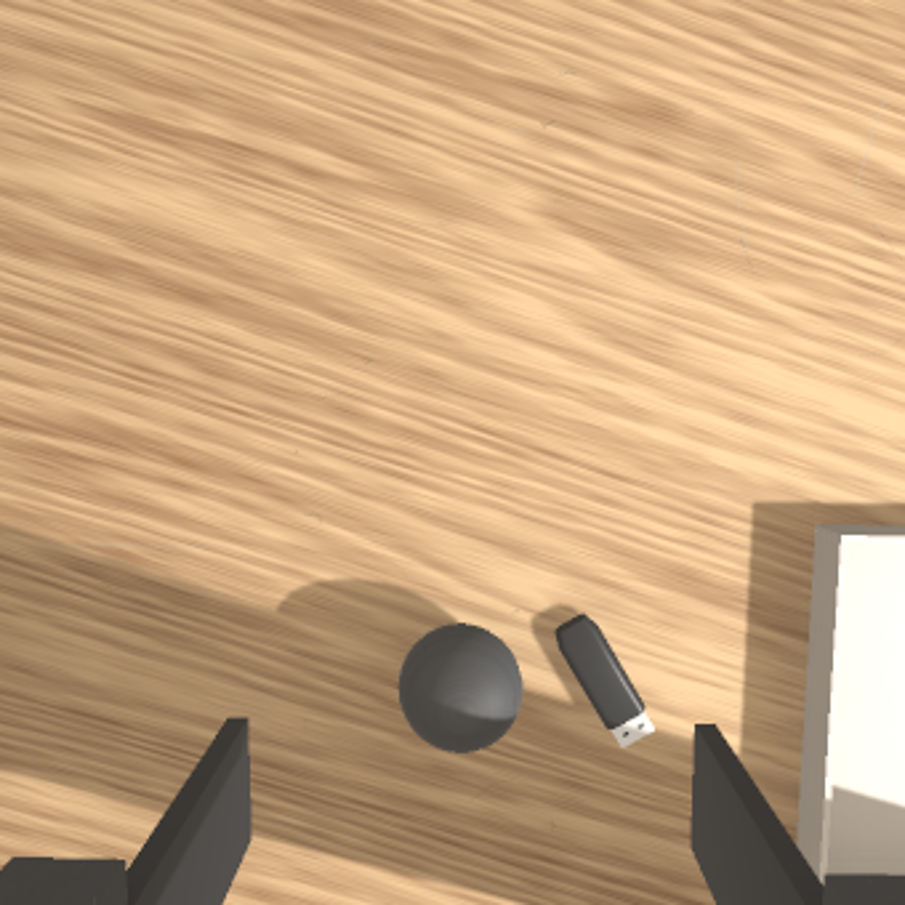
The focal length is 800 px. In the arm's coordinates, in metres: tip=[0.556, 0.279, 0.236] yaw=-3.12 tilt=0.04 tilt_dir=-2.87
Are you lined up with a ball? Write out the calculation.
Ball: pixel (459, 688)
Spot straight below the gripper: (452, 565)
Error right in the picture ≈ 0.001 m
Error up in the picture ≈ -0.030 m
Picture right, in the arm's axes = (cos(yaw), sin(yaw)) = (cos(-3.12), sin(-3.12)) = (-1.000, -0.022)
Picture up, in the arm's axes = (-sin(yaw), cos(yaw)) = (0.022, -1.000)
Move = error right × picture right + error up × picture up = 0.001 × (-1.000, -0.022) + (-0.030) × (0.022, -1.000) = (-0.002, 0.030) m
Target = tip + move = (0.556, 0.279) + (-0.002, 0.030) = (0.554, 0.309) m
Distance to move = √((-0.002)² + 0.030²) = 0.030 m
Lined up (within 0.02 m)? 0.030 ≥ 0.02, so no
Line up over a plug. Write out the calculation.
Plug: pixel (602, 680)
Spot straight below the gripper: (452, 565)
Error right in the picture ≈ 0.054 m
Error up in the picture ≈ -0.040 m
Picture right, in the arm's axes = (cos(yaw), sin(yaw)) = (cos(-3.12), sin(-3.12)) = (-1.000, -0.022)
Picture up, in the arm's axes = (-sin(yaw), cos(yaw)) = (0.022, -1.000)
Move = error right × picture right + error up × picture up = 0.054 × (-1.000, -0.022) + (-0.040) × (0.022, -1.000) = (-0.055, 0.039) m
Target = tip + move = (0.556, 0.279) + (-0.055, 0.039) = (0.501, 0.318) m
Distance to move = √((-0.055)² + 0.039²) = 0.067 m
Already lined up (within 0.02 m)? 0.067 ≥ 0.02, so no
